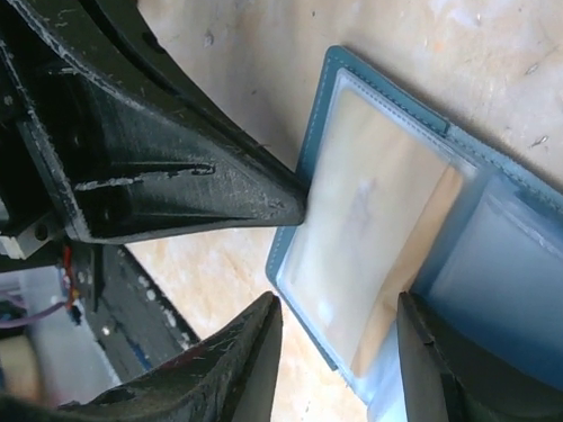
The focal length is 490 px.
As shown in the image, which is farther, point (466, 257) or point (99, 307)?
point (99, 307)

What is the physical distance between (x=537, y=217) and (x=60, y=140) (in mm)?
151

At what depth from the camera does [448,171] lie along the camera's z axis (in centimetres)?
12.7

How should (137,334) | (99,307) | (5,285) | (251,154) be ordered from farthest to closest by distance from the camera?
(5,285), (99,307), (137,334), (251,154)

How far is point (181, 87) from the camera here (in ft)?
0.588

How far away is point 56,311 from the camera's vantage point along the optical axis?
60.6 cm

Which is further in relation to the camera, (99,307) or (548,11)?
(99,307)

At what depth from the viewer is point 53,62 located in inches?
6.55

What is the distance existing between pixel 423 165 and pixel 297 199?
0.055 meters

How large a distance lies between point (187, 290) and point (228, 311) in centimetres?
4.9

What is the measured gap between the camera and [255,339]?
0.348 ft

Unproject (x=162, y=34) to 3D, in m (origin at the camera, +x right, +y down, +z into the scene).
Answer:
(-0.064, -0.097, 0.285)

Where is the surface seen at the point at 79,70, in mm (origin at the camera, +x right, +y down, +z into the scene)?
(-60, -42, 159)

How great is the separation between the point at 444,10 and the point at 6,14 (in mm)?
127

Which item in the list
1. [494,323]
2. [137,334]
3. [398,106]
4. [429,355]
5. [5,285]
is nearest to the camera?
[429,355]

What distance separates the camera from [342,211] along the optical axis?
0.164m

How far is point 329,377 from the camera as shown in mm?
192

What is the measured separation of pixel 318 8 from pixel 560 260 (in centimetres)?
11.9

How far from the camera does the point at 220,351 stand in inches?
3.80

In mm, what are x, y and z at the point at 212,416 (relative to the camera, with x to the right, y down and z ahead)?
(-10, 30, 72)

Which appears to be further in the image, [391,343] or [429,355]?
[391,343]

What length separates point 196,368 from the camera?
89 mm

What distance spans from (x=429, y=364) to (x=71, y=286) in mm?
463
